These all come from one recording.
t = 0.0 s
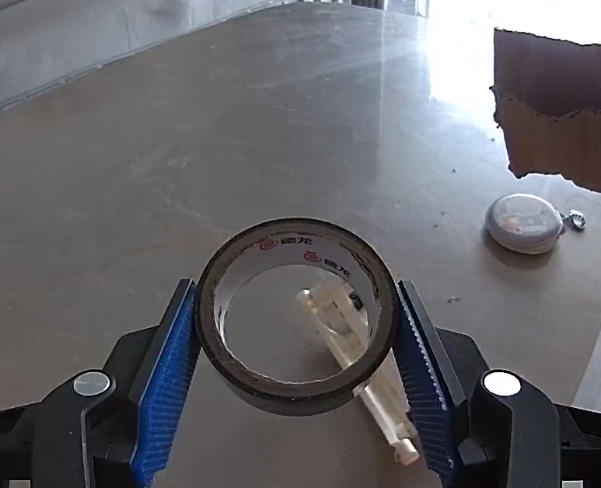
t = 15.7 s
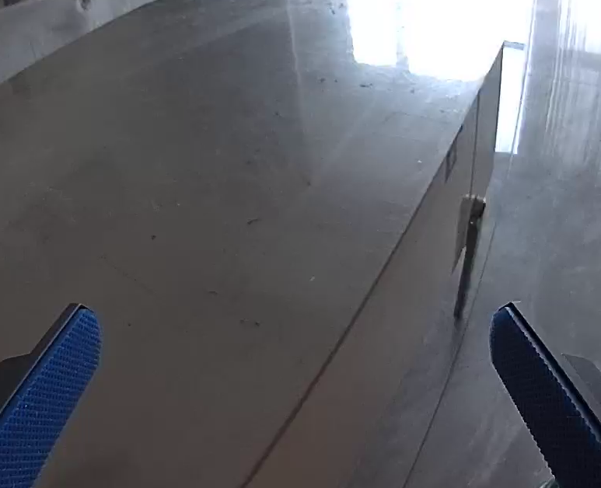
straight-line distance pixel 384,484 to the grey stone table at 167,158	447 millimeters.
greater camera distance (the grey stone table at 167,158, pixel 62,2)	Pixel 62,2.
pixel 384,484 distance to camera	528 millimeters.
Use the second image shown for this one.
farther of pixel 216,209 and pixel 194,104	Pixel 194,104.
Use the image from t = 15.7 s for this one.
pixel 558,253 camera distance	734 millimeters.
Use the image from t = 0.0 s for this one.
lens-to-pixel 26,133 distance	461 millimeters.
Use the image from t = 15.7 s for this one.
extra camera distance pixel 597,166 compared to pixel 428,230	550 millimeters.
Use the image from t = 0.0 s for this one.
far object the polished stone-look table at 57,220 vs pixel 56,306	The polished stone-look table at 57,220.
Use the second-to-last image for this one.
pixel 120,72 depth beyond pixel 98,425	504 millimeters.
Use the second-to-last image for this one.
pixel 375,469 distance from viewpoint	194 millimeters.
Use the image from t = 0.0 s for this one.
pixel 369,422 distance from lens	212 millimeters.
